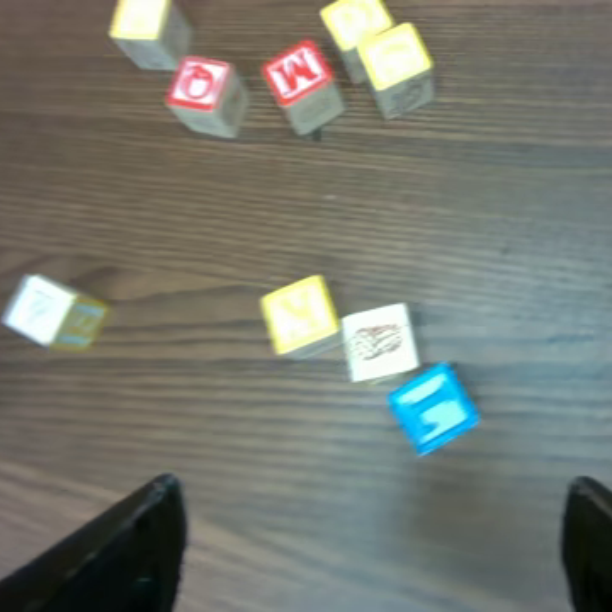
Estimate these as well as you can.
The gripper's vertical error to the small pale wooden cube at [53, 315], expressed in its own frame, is 0.051 metres down.
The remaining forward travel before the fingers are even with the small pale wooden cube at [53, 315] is 0.180 metres.
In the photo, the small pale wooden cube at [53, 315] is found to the left of the gripper.
